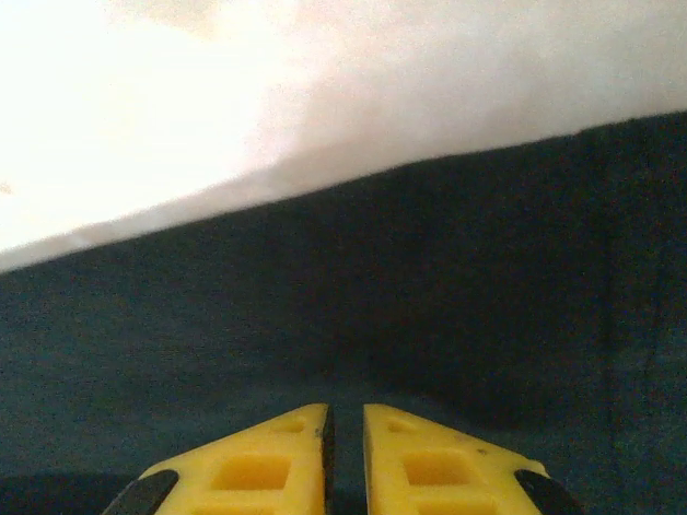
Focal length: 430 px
* **the spot at (80, 74) z-depth:** 97 mm
* **farther one between the spot at (28, 265) and the spot at (406, 23):** the spot at (28, 265)
* **viewer distance to the spot at (200, 480):** 62 mm
* **true distance the spot at (545, 366) to the spot at (607, 42):** 61 mm
* **the spot at (607, 42) z distance from camera:** 73 mm
* **camera-to-spot at (562, 279) distance:** 82 mm
* **depth at the spot at (545, 366):** 88 mm
